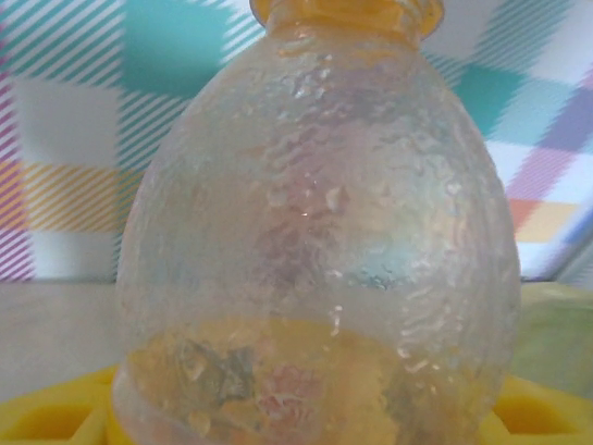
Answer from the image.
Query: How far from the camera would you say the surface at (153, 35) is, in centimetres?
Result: 35.8 cm
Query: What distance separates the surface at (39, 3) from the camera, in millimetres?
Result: 319 mm
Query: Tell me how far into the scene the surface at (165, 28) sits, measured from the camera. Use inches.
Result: 14.1 in
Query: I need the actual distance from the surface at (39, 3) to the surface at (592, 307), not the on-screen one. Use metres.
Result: 0.458 m
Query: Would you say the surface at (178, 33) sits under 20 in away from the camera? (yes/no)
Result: yes
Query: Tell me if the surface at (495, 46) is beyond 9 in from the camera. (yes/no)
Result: yes
